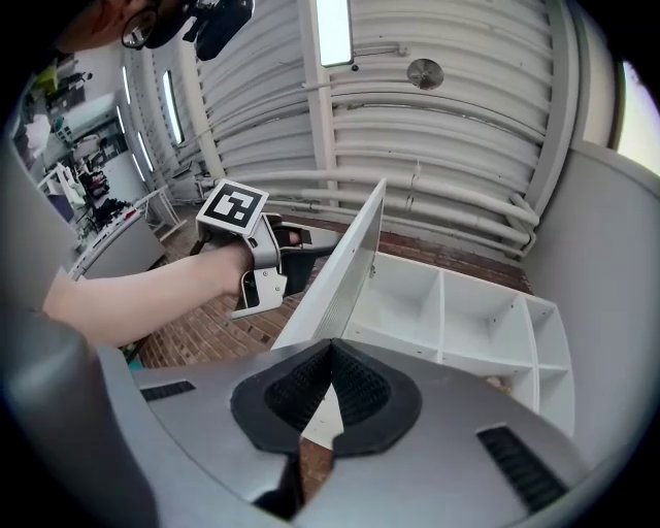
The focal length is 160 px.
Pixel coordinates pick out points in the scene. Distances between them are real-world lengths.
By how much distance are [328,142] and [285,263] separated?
1433mm

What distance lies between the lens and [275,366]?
0.066 meters

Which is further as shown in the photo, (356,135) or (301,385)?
(356,135)

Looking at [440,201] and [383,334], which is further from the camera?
[440,201]

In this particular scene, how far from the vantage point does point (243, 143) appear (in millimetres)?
1578

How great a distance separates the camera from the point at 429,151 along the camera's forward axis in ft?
3.190

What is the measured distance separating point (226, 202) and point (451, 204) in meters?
1.505

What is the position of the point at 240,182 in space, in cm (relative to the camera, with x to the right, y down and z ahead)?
(-102.0, -90.6, 148.4)

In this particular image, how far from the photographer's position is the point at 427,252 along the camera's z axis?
1.071m

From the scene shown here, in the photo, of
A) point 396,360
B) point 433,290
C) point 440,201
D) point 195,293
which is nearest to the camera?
point 396,360

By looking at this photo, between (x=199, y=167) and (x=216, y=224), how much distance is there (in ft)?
11.658

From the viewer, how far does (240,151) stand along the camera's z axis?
1.670 m

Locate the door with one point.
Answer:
[348,266]

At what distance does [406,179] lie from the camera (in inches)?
35.39

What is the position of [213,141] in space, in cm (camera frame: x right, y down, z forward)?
(-181.5, -186.6, 168.3)

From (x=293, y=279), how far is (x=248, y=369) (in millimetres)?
164

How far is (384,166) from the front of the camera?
48.57 inches

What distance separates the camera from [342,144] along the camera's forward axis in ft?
4.053
